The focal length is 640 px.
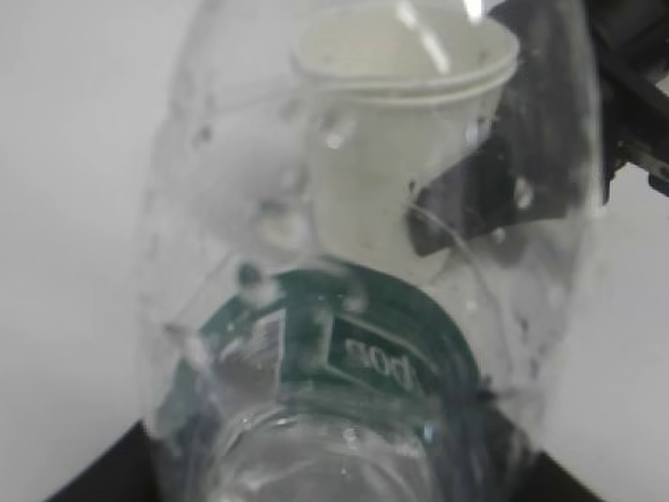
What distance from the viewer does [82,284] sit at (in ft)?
0.753

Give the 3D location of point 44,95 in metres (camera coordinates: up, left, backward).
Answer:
(0.081, 0.151, -0.335)

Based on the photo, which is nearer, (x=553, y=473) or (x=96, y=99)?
(x=553, y=473)

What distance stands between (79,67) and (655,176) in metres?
0.297

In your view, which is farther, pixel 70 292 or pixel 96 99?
pixel 96 99

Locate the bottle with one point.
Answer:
(345,347)

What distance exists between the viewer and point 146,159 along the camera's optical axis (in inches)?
11.64

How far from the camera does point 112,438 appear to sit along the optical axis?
183 mm

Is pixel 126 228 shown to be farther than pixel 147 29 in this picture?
No

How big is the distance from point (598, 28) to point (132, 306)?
0.195 meters

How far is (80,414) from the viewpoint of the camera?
18.8 centimetres

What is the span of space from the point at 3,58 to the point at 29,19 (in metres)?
0.060

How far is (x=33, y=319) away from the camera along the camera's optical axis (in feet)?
0.704

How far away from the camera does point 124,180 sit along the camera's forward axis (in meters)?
0.282

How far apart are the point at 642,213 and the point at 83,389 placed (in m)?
0.239

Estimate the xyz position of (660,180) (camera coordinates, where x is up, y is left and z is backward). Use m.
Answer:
(0.025, -0.117, -0.237)

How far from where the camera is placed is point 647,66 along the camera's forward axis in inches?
9.46

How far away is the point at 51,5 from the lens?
0.428 m
